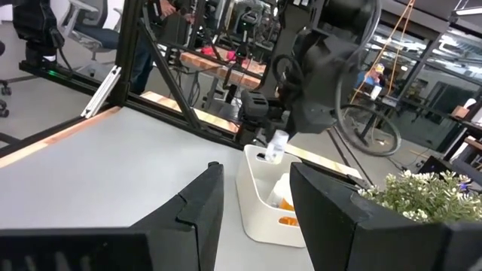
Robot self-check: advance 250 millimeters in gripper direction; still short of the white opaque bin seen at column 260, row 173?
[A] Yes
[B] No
A
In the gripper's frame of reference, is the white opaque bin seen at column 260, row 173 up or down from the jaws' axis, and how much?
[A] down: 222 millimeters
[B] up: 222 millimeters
A
